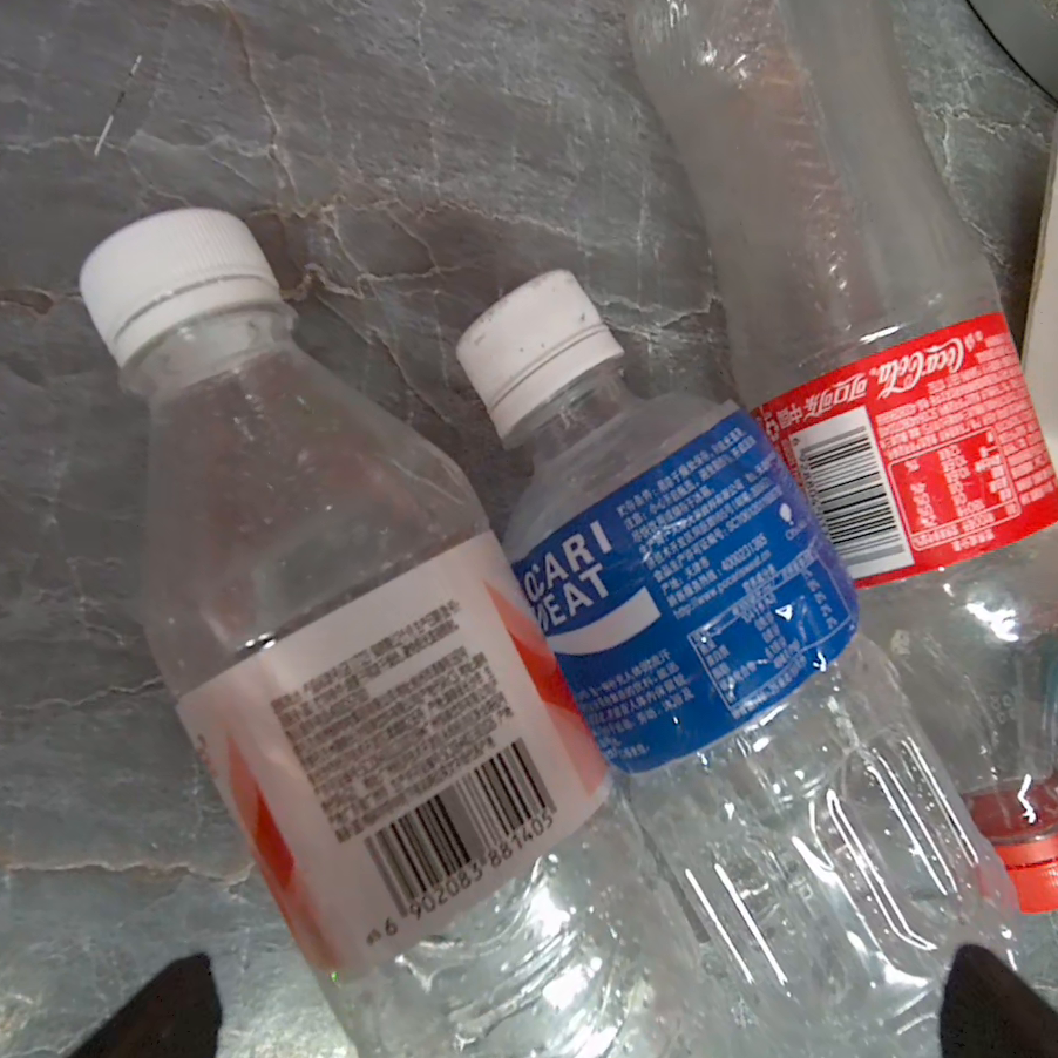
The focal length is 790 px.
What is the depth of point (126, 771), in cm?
16.6
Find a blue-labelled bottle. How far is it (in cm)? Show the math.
Pixel: (677, 567)
Opposite edges: (528, 282), (913, 1025)
Size in the image = sqrt((913 - 528)^2 + (1025 - 282)^2) = 837 px
Physical size: about 15.2 cm
Distance = focal length * physical size / size in the image = 790 * 15.2 / 837 = 14.3 cm
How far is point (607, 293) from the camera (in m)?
0.214
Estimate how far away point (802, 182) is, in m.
0.184
